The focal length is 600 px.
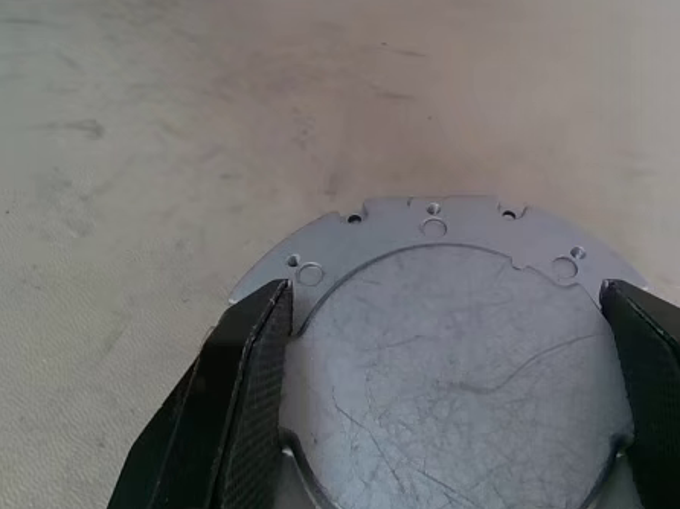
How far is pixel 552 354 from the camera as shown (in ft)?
0.32

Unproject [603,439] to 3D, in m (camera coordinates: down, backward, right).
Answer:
(0.027, -0.088, 0.039)

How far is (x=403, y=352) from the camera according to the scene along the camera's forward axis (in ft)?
0.32

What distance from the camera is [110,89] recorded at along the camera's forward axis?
0.18 meters

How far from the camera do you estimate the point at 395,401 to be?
0.09m

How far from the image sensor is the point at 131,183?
160mm

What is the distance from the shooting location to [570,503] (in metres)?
0.08

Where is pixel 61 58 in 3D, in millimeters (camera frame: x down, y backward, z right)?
(-61, -188, -86)

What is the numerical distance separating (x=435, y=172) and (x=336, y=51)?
0.06 meters

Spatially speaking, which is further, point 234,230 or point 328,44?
point 328,44

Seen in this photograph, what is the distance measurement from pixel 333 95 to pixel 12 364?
10.5 cm

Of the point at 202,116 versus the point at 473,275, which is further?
the point at 202,116

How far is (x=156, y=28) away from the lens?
0.630 ft

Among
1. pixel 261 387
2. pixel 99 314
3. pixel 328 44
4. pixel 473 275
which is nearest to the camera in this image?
pixel 261 387

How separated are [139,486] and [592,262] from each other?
82 mm

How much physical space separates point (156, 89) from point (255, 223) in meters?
0.06

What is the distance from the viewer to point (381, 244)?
0.11 metres

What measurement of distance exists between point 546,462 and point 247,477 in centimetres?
4.3

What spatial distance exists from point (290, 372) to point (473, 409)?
0.03 m

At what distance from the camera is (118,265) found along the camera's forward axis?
0.483ft

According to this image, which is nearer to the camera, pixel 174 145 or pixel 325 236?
pixel 325 236

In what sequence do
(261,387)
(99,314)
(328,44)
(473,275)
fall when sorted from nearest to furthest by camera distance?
1. (261,387)
2. (473,275)
3. (99,314)
4. (328,44)

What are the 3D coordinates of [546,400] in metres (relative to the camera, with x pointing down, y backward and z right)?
(0.022, -0.092, 0.032)
